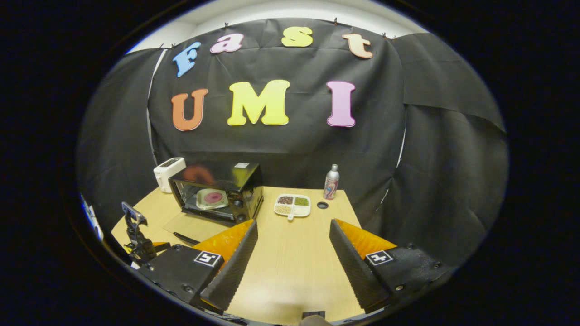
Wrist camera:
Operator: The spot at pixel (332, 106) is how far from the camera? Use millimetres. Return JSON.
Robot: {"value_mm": 684}
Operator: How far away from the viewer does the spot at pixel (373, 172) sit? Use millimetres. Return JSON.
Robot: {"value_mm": 802}
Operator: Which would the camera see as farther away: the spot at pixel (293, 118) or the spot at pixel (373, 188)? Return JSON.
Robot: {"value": "spot at pixel (373, 188)"}
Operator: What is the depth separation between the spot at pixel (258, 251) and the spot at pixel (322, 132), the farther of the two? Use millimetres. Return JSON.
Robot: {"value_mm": 366}
